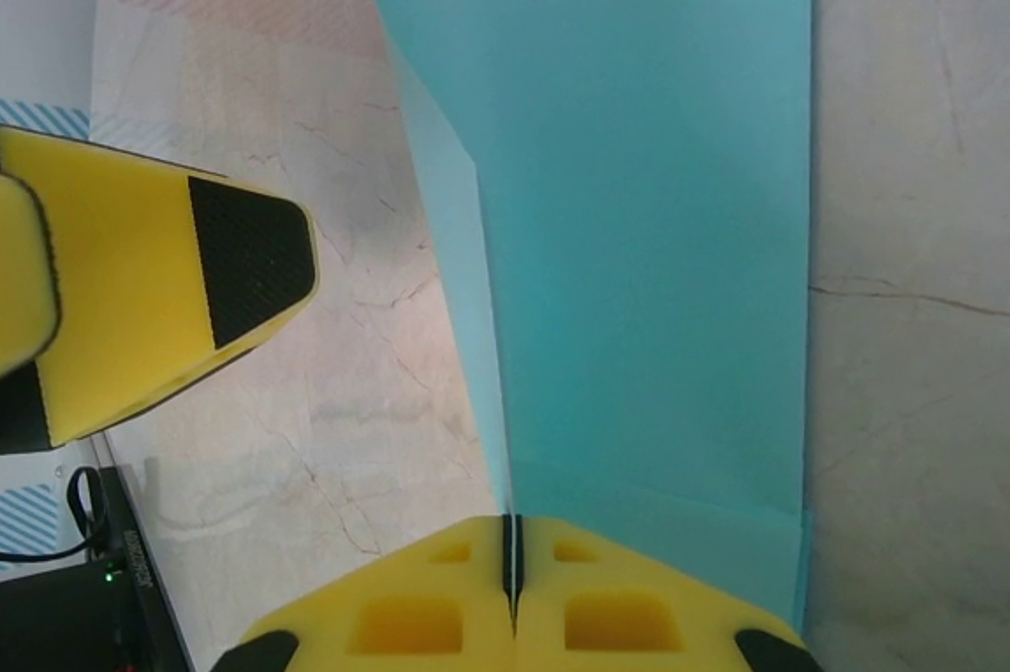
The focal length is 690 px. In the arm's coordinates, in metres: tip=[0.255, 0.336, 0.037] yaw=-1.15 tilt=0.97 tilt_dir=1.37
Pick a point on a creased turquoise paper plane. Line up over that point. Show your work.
Creased turquoise paper plane: pixel (604, 62)
Spot straight below the gripper: (640, 518)
Offset right in the image: about -0.004 m
Offset up in the image: about 0.074 m
Image right, in the arm's axes = (cos(yaw), sin(yaw)) = (cos(-1.15), sin(-1.15)) = (0.408, -0.913)
Image up, in the arm's axes = (-sin(yaw), cos(yaw)) = (0.913, 0.408)
Move = offset right * image right + offset up * image up = -0.004 * (0.408, -0.913) + 0.074 * (0.913, 0.408) = (0.066, 0.034) m
Target = tip + move = (0.255, 0.336) + (0.066, 0.034) = (0.321, 0.370) m
Length of the move = sqrt(0.066^2 + 0.034^2) = 0.074 m
Lined up to begin with (within 0.02 m)? 0.074 >= 0.02, so no
